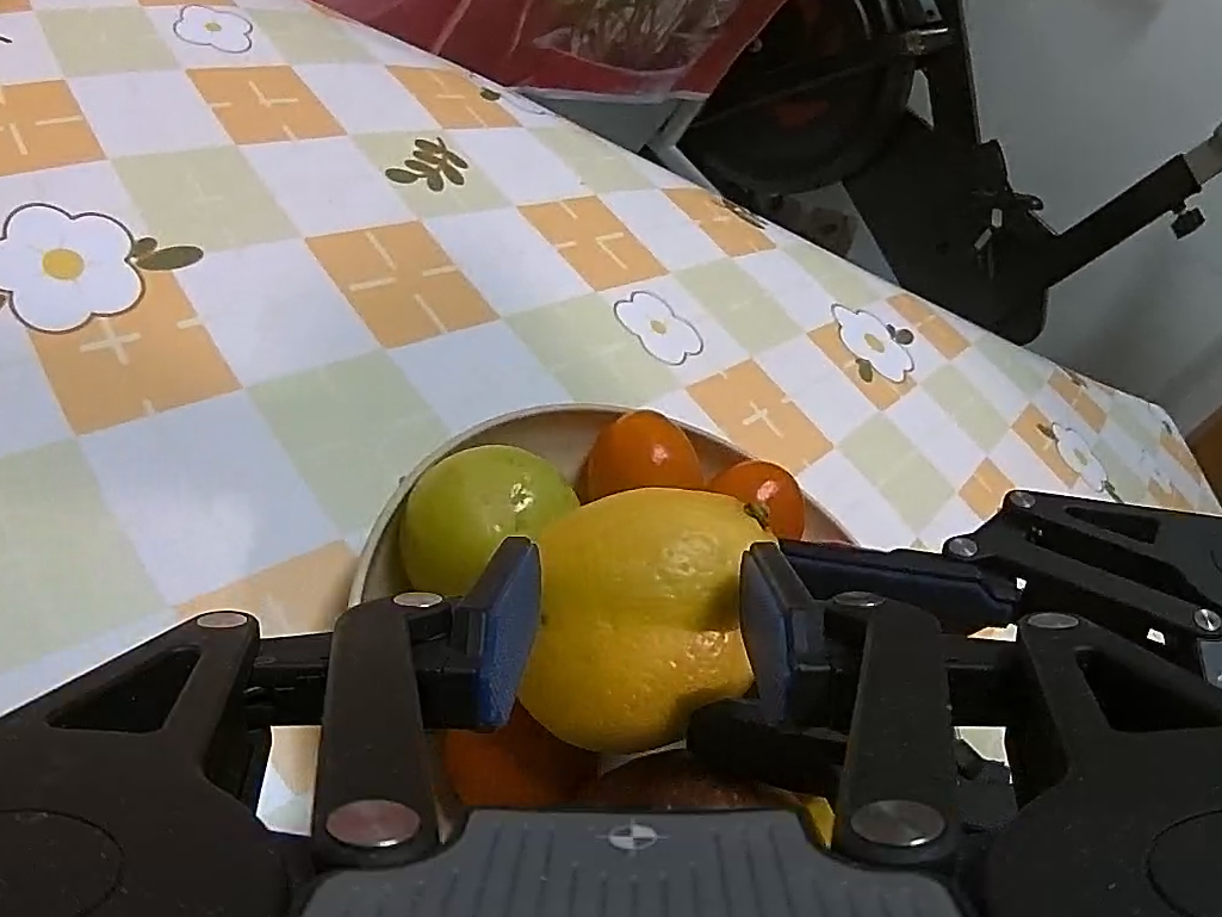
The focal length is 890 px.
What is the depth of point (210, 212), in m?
0.28
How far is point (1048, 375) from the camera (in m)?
0.59
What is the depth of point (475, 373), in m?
0.30
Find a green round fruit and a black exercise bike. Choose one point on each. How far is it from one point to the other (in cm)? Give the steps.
Green round fruit: pixel (487, 512), depth: about 20.7 cm
Black exercise bike: pixel (949, 78), depth: about 127.0 cm
Offset across the image: about 69.1 cm
Depth offset = 127.0 - 20.7 = 106.3 cm
Total distance = sqrt(offset across the image^2 + depth offset^2) = sqrt(69.1^2 + 106.3^2) = 126.8 cm
